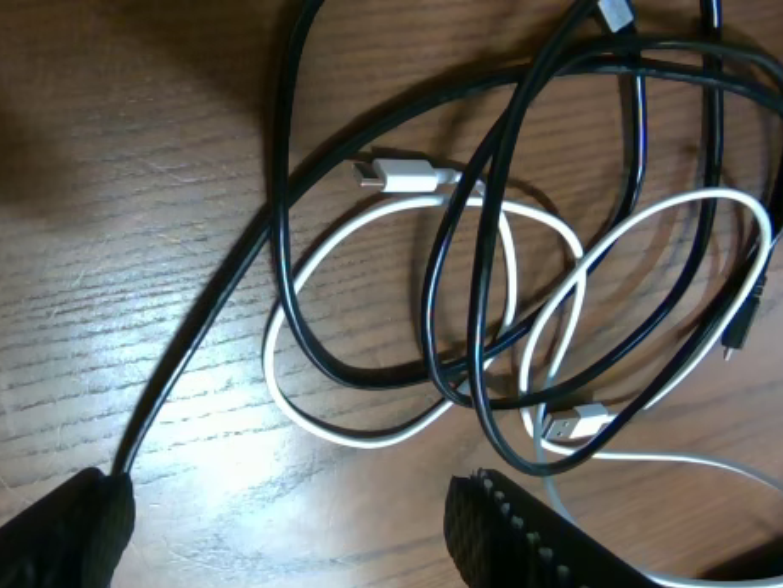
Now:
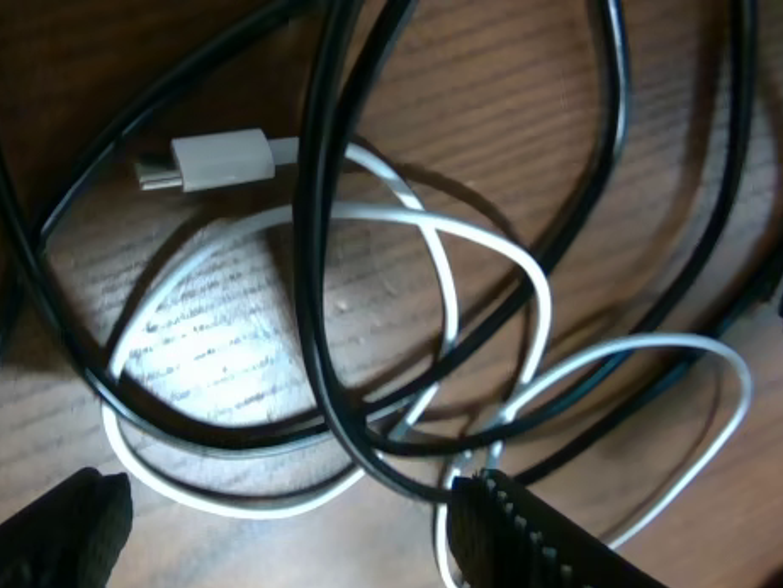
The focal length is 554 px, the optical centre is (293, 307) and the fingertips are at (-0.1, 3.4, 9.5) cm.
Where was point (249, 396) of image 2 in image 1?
[369, 347]
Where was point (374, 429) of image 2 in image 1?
[452, 384]
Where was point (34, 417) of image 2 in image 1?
[233, 338]
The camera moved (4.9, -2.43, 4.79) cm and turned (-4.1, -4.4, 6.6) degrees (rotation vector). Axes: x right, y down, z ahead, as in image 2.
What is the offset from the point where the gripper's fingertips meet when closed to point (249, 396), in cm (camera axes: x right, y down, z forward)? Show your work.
In image 1: (369, 347)
Lens distortion: small
Without the rotation = (369, 347) rotated by (4.1, 4.4, -6.6) degrees = (414, 296)
Disparity in x = 414 - 249 = 165 px
Pixels from centre = 414 - 293 = 121 px
Depth = (focal length * move right - pixels from centre * move ahead) / disparity = (554 * 4.9 - 121 * 4.79) / 165 = (2714.6 - 579.59) / 165 = 2135.01 / 165 = 12.9 cm
Right of the camera = (x - centre x) * depth / focal length = (249 - 293) * 12.9 / 554 = -1.0 cm
Down from the camera = (y - centre y) * depth / focal length = (396 - 307) * 12.9 / 554 = 2.1 cm
From the fingertips = (right, down, depth) - fingertips = (-1.0, 2.1, 12.9) - (-0.1, 3.4, 9.5) = (-0.9, -1.3, 3.4) cm
Between the fingers? no
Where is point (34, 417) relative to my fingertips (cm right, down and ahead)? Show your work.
In image 1: (233, 338)
Lens distortion: small
Without the rotation = (233, 338) rotated by (4.1, 4.4, -6.6) degrees = (277, 303)
Disparity in x = 277 - 34 = 243 px
Pixels from centre = 277 - 293 = -16 px
Depth = (focal length * move right - pixels from centre * move ahead) / disparity = (554 * 4.9 - (-16) * 4.79) / 243 = (2714.6 - (-76.64)) / 243 = 2791.24 / 243 = 11.5 cm
Right of the camera = (x - centre x) * depth / focal length = (34 - 293) * 11.5 / 554 = -5.4 cm
Down from the camera = (y - centre y) * depth / focal length = (417 - 307) * 11.5 / 554 = 2.3 cm
From the fingertips = (right, down, depth) - fingertips = (-5.4, 2.3, 11.5) - (-0.1, 3.4, 9.5) = (-5.3, -1.1, 2.0) cm
Between the fingers? no
